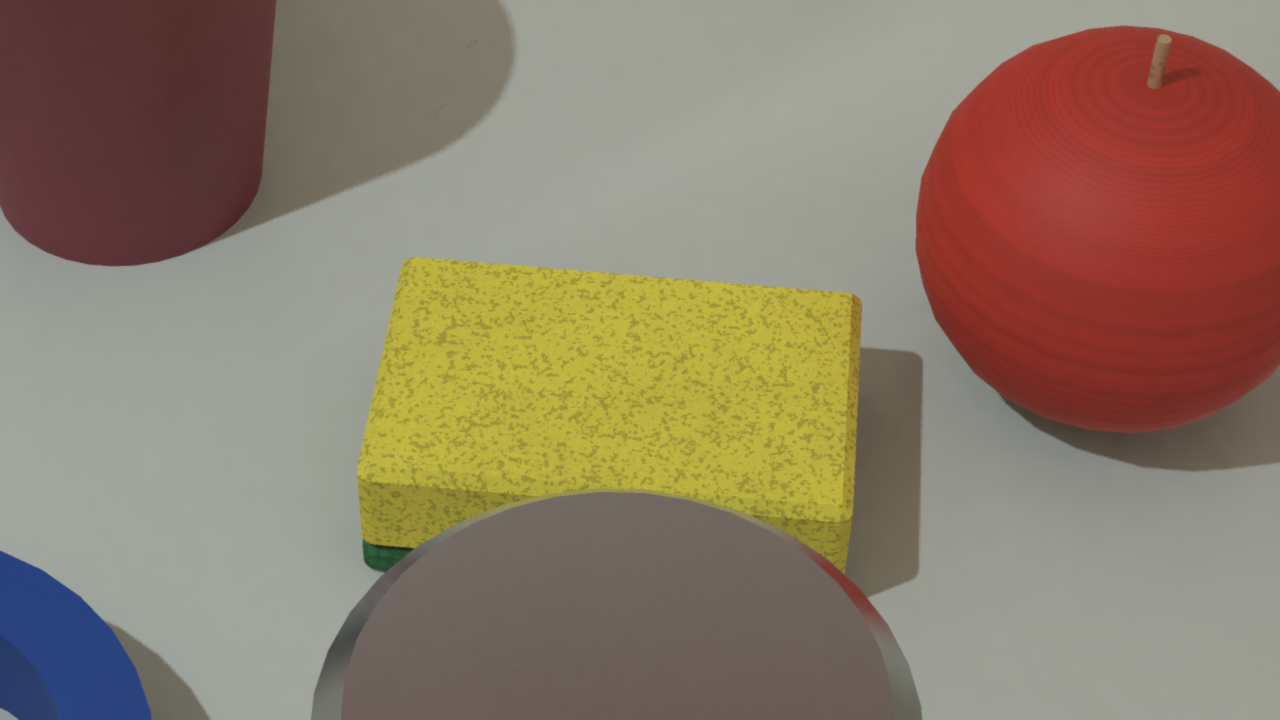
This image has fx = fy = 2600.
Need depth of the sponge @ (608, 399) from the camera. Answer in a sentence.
The range from the camera to the sponge @ (608, 399) is 45.7 cm.
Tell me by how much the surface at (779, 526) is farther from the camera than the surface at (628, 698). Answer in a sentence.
The range offset of the surface at (779, 526) beyond the surface at (628, 698) is 13.4 cm.
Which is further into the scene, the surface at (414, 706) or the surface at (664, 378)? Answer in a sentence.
Of the pair the surface at (414, 706) and the surface at (664, 378), the one farther out is the surface at (664, 378).
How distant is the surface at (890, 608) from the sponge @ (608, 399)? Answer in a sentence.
distance from the sponge @ (608, 399) to the surface at (890, 608) is roughly 6.2 cm
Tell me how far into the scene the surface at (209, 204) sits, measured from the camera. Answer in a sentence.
The surface at (209, 204) sits 51.1 cm from the camera.
